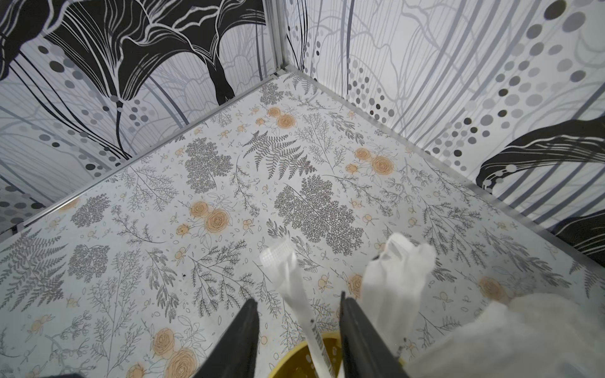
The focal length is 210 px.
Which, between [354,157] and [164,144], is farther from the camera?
[164,144]

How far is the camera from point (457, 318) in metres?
0.27

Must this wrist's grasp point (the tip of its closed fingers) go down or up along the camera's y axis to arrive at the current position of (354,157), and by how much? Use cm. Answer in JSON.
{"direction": "up", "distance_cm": 10.7}

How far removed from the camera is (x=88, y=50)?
34.7 cm

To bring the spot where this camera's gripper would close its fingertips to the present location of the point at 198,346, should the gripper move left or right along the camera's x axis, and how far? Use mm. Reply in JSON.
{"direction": "left", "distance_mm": 128}

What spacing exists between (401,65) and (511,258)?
0.32 metres

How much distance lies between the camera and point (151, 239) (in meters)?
0.34

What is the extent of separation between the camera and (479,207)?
1.102ft

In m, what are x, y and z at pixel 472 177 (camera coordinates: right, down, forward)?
(0.307, -0.019, 0.375)

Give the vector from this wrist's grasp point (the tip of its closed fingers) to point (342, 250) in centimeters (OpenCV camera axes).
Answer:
(6.4, 3.5, 22.1)

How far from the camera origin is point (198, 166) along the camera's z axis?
40.8 centimetres

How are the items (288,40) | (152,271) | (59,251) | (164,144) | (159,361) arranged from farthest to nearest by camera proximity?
(288,40), (164,144), (59,251), (152,271), (159,361)

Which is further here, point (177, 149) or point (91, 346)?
point (177, 149)

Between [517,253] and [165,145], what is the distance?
2.059 ft

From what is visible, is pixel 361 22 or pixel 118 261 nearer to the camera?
pixel 118 261

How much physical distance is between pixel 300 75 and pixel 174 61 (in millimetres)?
288

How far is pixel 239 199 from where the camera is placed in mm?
368

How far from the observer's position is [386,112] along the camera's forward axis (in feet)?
1.45

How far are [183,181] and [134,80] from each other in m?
0.21

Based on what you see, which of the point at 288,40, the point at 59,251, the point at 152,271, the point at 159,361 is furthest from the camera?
the point at 288,40

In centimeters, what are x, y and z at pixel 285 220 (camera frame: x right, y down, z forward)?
(-2.3, 4.8, 34.4)

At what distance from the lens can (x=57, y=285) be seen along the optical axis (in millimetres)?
312

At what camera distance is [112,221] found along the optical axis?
0.36 meters

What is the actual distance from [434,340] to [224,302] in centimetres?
26.9

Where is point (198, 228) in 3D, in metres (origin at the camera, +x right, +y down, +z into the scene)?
(-0.165, 0.060, 0.345)

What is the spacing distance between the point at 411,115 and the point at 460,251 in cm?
23.7

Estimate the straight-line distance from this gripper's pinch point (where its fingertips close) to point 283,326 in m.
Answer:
0.21
